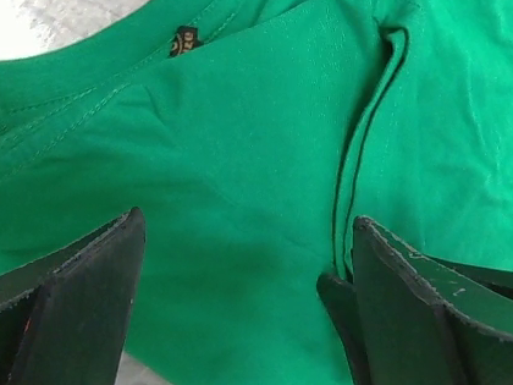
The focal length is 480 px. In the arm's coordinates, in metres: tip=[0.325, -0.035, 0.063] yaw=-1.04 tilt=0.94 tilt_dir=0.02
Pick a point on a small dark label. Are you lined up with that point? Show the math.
Small dark label: pixel (182, 39)
Going straight down, the gripper lands at: (182, 201)
Offset right in the picture: about -0.002 m
Offset up in the picture: about 0.062 m
Picture right, in the arm's axes = (cos(yaw), sin(yaw)) = (cos(-1.04), sin(-1.04)) = (0.506, -0.862)
Picture up, in the arm's axes = (-sin(yaw), cos(yaw)) = (0.862, 0.506)
Move = offset right * picture right + offset up * picture up = -0.002 * (0.506, -0.862) + 0.062 * (0.862, 0.506) = (0.052, 0.033) m
New position = tip + move = (0.325, -0.035) + (0.052, 0.033) = (0.377, -0.002) m
Distance to move = sqrt(0.052^2 + 0.033^2) = 0.062 m
Lined up (within 0.02 m)? 0.062 >= 0.02, so no
